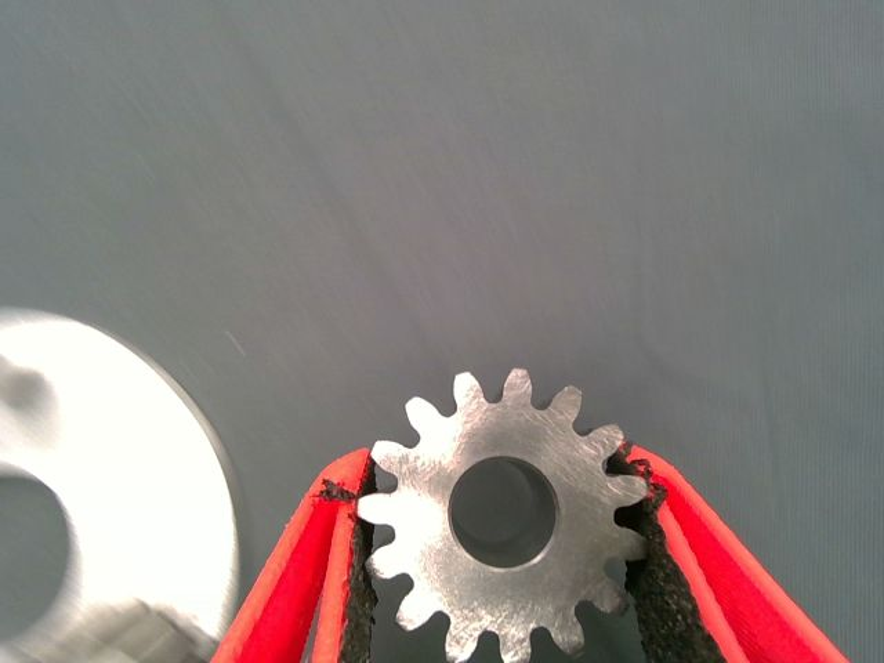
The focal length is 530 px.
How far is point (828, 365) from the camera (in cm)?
15.1
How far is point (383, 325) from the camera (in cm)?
14.7
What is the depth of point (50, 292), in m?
0.148
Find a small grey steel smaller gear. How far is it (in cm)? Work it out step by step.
Pixel: (511, 601)
Endpoints: (359, 512), (612, 518)
Span in pixels = √((612 - 359)² + (518 - 512)²) = 253 px
Physical span ≈ 3.5 cm
Distance = focal length × physical span / span in pixels = 530 × 3.5 / 253 = 7.3 cm
